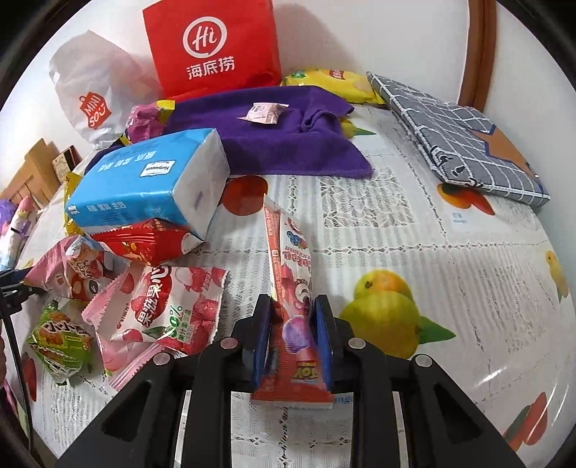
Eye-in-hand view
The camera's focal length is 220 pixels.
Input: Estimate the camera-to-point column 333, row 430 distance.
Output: approximately 81mm
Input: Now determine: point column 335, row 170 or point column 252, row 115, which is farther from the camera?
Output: point column 252, row 115
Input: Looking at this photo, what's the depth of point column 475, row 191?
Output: approximately 180mm
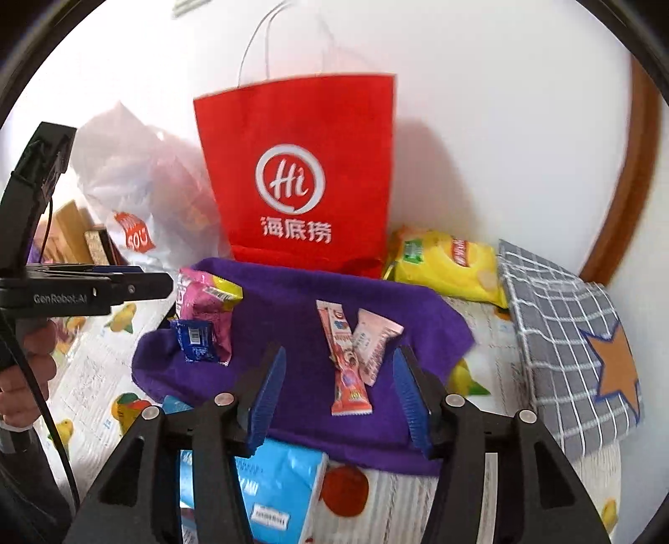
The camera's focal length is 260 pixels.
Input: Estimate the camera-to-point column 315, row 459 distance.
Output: approximately 155mm
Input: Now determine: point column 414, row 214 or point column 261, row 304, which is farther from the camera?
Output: point column 414, row 214
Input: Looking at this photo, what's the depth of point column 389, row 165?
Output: approximately 227mm
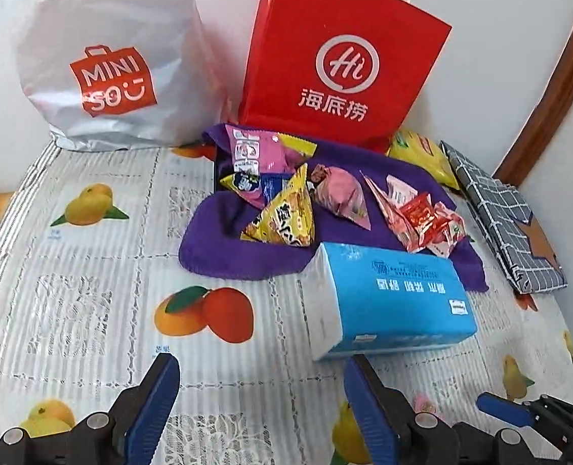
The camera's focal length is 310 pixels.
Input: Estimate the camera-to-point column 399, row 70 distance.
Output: approximately 361mm
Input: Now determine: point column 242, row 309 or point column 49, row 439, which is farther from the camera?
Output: point column 242, row 309
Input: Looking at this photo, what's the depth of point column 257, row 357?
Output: approximately 231mm
